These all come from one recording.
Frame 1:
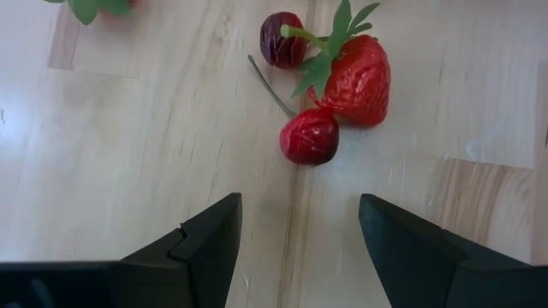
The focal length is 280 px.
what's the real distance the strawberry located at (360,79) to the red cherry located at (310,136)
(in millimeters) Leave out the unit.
26
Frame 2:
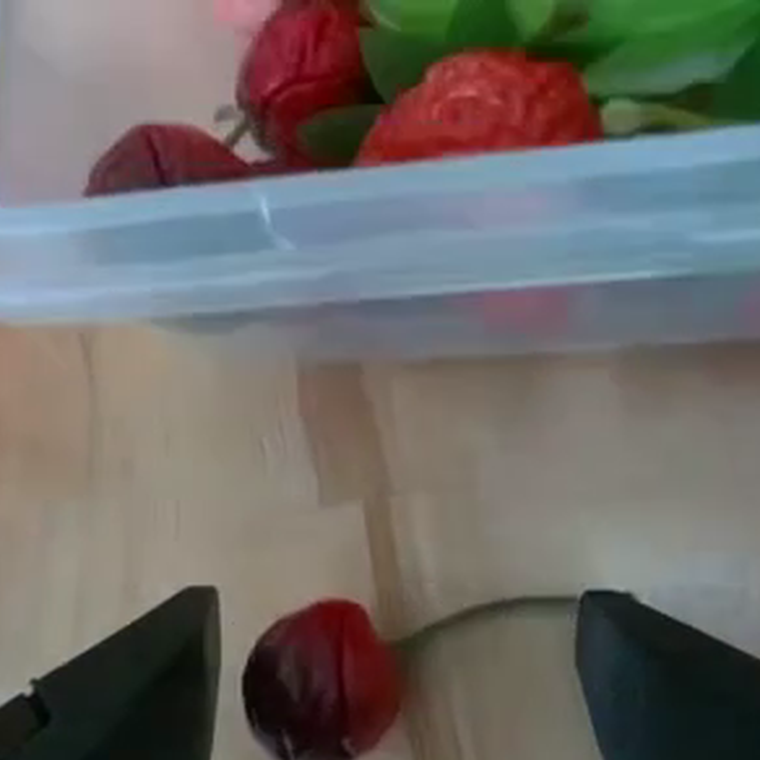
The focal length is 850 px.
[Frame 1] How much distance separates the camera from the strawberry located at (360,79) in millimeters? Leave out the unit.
96
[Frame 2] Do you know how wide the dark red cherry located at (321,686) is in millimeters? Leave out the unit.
21
